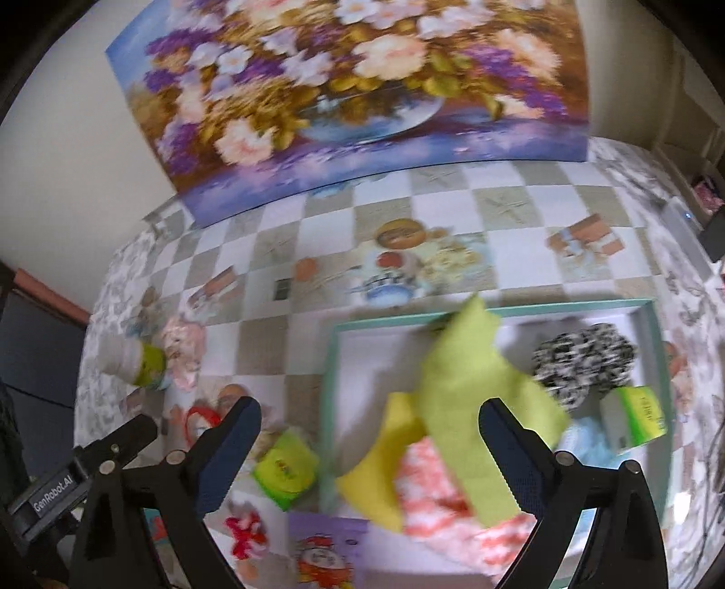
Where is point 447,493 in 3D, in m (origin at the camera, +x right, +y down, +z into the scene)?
(0.045, 0.098, 0.130)

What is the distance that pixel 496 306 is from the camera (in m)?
0.216

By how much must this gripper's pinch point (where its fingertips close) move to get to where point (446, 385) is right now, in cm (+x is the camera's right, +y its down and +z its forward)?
(5.0, 0.7, 4.3)

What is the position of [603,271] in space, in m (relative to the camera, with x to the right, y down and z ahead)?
(0.227, -0.046, 0.193)

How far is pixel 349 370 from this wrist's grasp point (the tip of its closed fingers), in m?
0.101

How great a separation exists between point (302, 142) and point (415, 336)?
25.7cm

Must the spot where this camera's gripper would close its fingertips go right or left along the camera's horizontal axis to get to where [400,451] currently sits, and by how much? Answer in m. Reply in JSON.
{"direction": "right", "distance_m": 0.020}

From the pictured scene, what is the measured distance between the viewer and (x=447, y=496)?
0.129m

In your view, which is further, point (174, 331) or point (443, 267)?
point (174, 331)

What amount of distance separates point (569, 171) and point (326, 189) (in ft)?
1.021

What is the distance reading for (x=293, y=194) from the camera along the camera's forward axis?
1.098ft

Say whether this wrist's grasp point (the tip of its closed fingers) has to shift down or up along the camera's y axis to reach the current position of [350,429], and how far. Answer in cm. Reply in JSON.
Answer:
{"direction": "down", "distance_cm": 5.2}

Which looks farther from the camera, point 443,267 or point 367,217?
point 367,217

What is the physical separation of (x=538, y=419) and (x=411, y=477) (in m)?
0.090

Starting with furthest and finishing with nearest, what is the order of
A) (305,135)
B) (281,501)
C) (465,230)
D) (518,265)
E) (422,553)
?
1. (305,135)
2. (465,230)
3. (518,265)
4. (281,501)
5. (422,553)

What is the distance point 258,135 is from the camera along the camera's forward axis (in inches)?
10.43

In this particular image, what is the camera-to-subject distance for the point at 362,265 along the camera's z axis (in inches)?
10.41

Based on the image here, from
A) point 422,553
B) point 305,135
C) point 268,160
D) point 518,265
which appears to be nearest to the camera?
point 422,553

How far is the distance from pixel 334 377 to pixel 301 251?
153 mm

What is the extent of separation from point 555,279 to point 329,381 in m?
0.215

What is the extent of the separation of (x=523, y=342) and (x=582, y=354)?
0.173 feet

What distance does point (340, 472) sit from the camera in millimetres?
197

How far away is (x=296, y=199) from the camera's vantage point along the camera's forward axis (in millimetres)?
333

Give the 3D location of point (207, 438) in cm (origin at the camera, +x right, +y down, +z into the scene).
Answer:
(-5.2, 3.9, 7.3)

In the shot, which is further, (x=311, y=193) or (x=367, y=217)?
(x=311, y=193)

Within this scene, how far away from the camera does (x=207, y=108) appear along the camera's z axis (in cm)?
22.5

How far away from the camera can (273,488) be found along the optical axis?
188 millimetres
